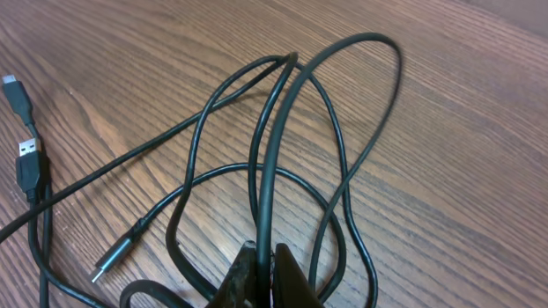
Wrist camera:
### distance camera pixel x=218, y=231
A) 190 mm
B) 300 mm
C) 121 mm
A) 190 mm

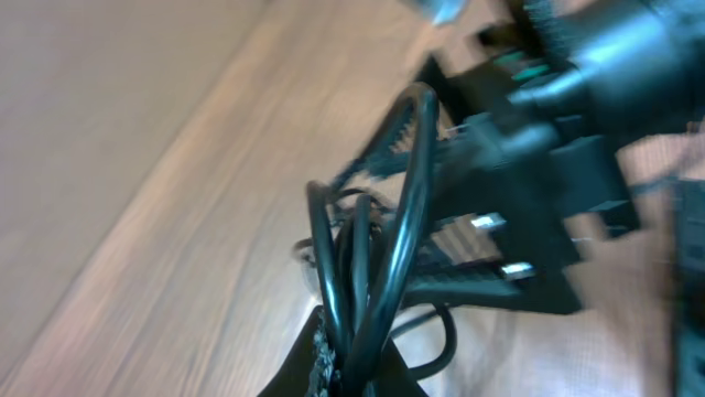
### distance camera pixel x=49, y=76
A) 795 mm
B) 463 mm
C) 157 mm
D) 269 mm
B) 463 mm

